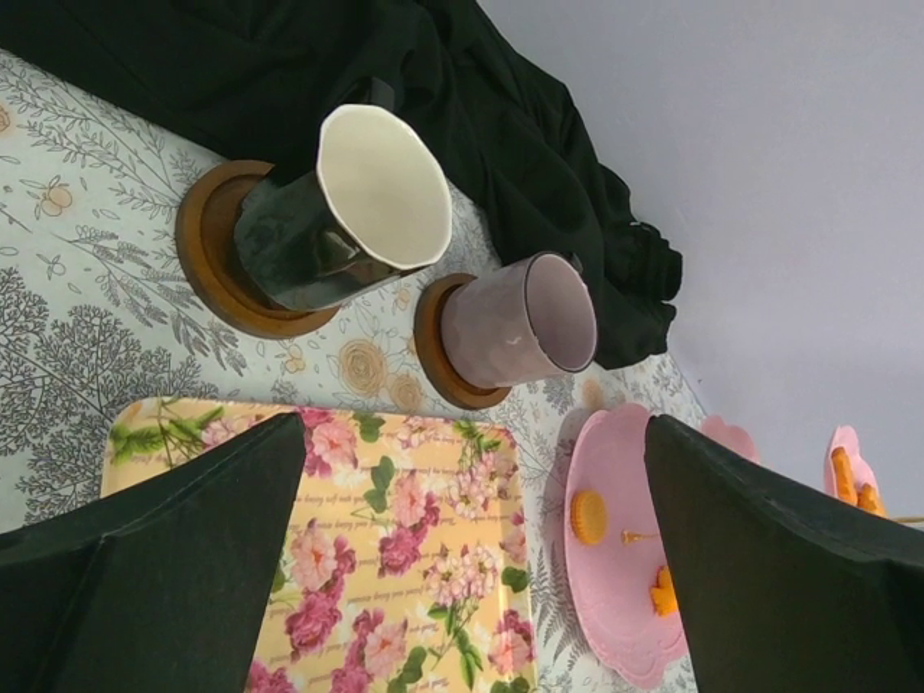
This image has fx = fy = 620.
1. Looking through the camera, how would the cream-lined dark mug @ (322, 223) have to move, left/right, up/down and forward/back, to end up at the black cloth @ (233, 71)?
Left 7.5cm; up 10.6cm; forward 8.5cm.
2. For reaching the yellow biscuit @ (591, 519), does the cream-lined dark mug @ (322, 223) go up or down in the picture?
Down.
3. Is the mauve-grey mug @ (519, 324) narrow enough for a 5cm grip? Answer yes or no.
No.
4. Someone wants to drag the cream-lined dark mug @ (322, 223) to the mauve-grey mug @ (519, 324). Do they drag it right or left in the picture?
Right.
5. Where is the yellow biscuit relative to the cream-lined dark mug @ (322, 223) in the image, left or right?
Right.
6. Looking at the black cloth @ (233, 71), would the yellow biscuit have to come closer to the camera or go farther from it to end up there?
Closer.
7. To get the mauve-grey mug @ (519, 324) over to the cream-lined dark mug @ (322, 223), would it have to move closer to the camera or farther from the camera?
Closer.
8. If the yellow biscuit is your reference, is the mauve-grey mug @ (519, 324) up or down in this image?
Up.
